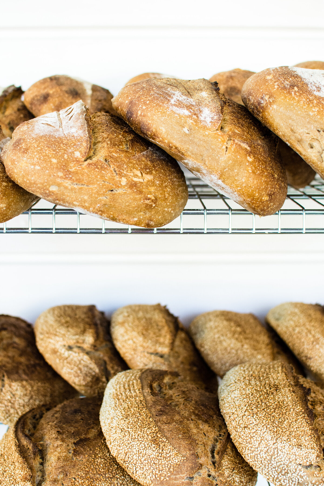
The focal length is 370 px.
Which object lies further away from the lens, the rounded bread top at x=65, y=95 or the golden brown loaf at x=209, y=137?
The rounded bread top is the farther one.
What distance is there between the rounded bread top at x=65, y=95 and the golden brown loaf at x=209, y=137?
About 0.27 m.
